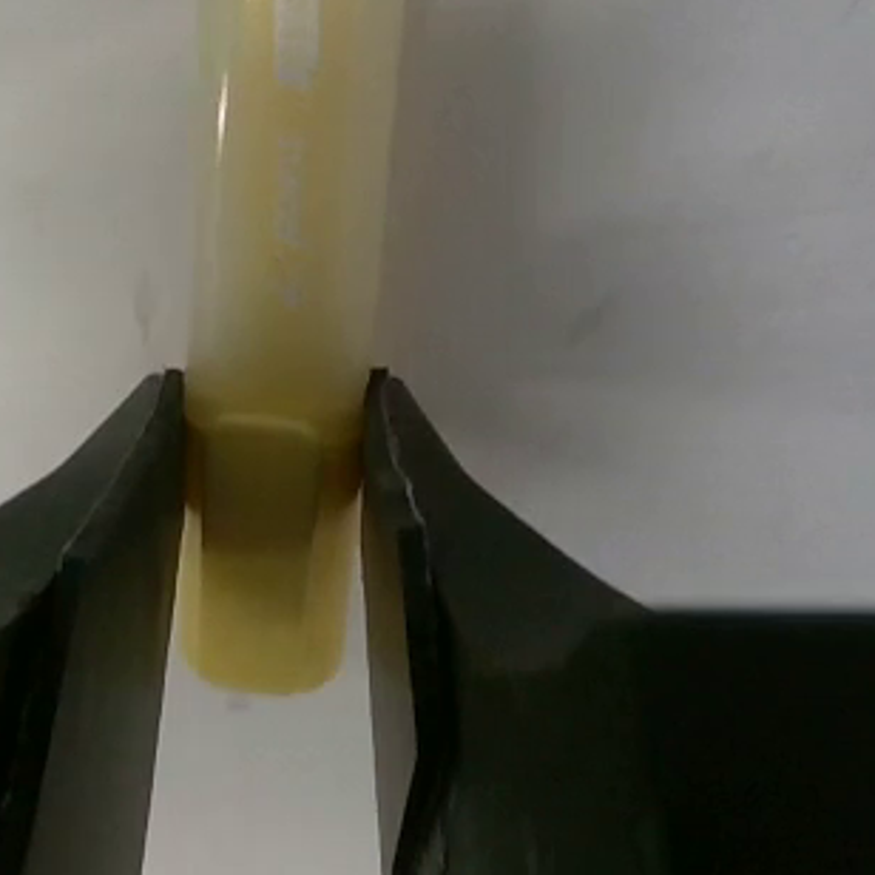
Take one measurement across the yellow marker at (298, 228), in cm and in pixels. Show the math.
True size ~ 2.4 cm
Edge pixels: (193, 220), (380, 236)
Apparent size = sqrt((380 - 193)**2 + (236 - 220)**2) = 188 px
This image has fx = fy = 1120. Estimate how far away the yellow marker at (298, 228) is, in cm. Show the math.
Depth = focal length * true size / apparent size = 1120 * 2.4 / 188 = 14.3 cm
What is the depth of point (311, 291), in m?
0.136
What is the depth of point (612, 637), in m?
0.035
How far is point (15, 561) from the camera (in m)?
0.084
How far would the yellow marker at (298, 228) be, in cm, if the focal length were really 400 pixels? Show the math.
Depth = focal length * true size / apparent size = 400 * 2.4 / 188 = 5.1 cm
